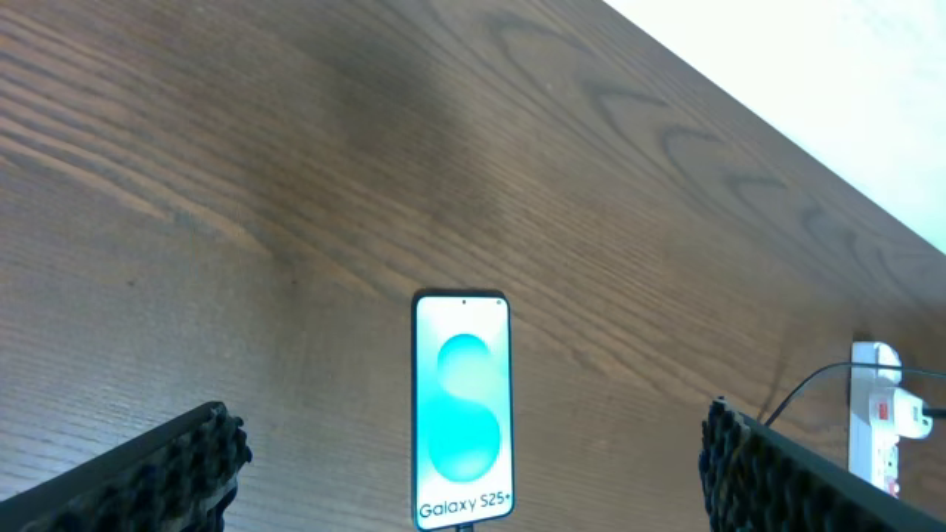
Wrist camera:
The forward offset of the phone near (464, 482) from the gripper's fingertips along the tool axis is 16 cm.
